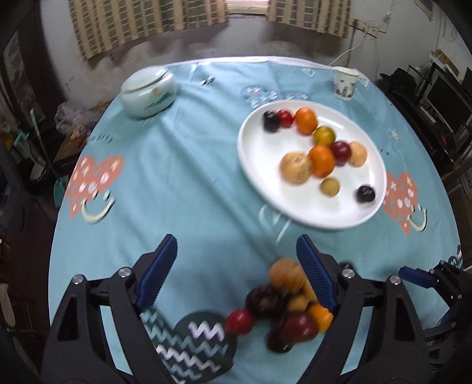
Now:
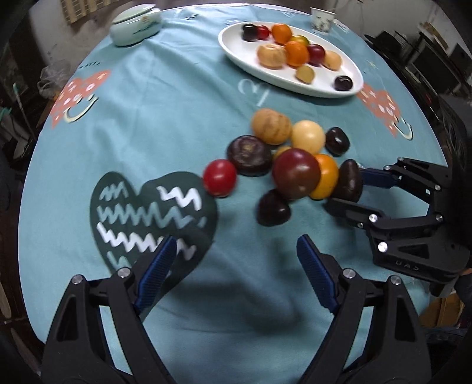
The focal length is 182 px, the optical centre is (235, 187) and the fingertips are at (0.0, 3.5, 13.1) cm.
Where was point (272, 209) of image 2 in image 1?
[280, 343]
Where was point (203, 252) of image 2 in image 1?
[226, 370]
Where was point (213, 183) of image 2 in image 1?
[234, 326]
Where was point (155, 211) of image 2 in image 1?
[189, 342]
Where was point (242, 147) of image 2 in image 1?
[259, 299]
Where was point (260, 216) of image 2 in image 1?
[270, 345]
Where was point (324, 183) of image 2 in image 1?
[323, 326]
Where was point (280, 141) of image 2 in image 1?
[293, 293]
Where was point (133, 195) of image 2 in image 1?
[168, 327]
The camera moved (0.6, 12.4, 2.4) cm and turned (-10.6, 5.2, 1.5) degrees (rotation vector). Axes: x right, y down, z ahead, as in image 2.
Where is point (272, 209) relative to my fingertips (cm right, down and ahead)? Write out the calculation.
In image 1: (280, 343)
Lens distortion: too large to triangulate
Depth by eye ≈ 14.1 cm
Right of the camera = (x − centre x) × depth ÷ focal length = (272 − 235) × 14.1 ÷ 182 = 2.9 cm
Down from the camera = (y − centre y) × depth ÷ focal length = (209 − 187) × 14.1 ÷ 182 = 1.7 cm
Offset = (right, down, depth) − fingertips = (2.9, 1.7, 14.1) − (0.0, 3.5, 13.1) = (2.9, -1.8, 1.0) cm
Is that point where the fingertips would close? maybe
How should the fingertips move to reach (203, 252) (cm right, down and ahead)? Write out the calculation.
In image 1: (226, 370)
Lens distortion: too large to triangulate
Depth by eye ≈ 13.7 cm
Right of the camera ≈ -2.6 cm
Down from the camera ≈ 5.2 cm
Offset = (right, down, depth) − fingertips = (-2.6, 5.2, 13.7) − (0.0, 3.5, 13.1) = (-2.6, 1.7, 0.6) cm
Is that point where the fingertips would close? no
